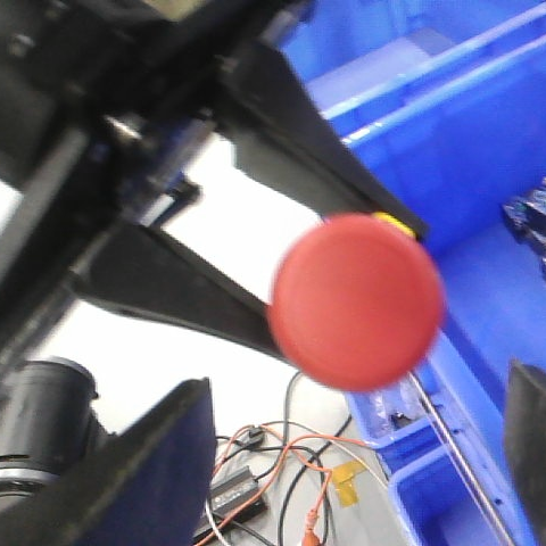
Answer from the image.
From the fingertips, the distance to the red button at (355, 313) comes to 21 mm.
